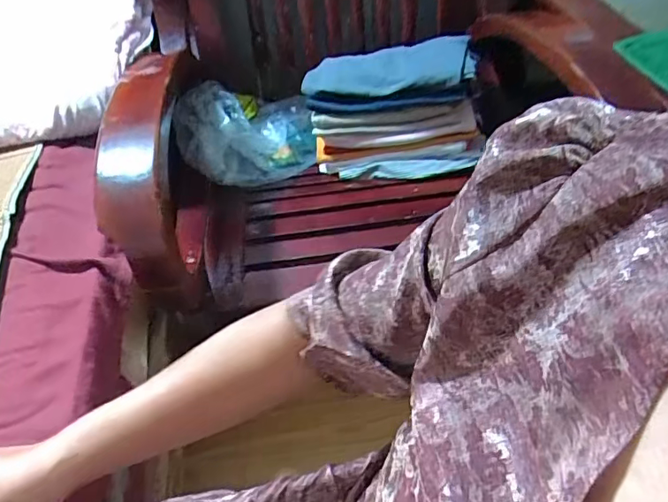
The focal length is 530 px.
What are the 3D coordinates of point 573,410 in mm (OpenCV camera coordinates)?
(105, 70, 233)

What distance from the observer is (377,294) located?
0.368m

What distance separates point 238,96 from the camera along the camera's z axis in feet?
3.291

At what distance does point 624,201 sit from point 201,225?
0.672 metres

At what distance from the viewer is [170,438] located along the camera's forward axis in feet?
1.394

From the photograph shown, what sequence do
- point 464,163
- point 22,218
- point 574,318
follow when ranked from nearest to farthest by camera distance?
point 574,318 < point 22,218 < point 464,163

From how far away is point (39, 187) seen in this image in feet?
2.396

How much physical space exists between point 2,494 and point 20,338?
23.8 centimetres

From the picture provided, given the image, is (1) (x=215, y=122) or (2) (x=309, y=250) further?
(1) (x=215, y=122)

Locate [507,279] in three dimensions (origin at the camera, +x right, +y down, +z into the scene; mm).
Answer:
(85, 14, 260)

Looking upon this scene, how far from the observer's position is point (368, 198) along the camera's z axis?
87.1 cm

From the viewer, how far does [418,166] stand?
2.971 ft

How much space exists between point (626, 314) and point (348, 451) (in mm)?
795

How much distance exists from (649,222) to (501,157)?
7.1 cm

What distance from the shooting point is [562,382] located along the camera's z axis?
235 mm

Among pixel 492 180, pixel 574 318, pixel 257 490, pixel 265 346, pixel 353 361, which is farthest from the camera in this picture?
pixel 257 490

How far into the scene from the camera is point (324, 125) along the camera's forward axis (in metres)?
0.892

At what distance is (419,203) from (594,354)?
2.066 ft

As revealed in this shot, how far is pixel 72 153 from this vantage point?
778mm

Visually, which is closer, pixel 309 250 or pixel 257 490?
pixel 257 490

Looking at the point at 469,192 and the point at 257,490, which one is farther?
the point at 257,490

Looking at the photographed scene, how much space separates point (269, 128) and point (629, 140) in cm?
82.5

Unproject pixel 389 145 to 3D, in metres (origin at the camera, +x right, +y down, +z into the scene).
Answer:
(0.093, -0.179, 0.900)
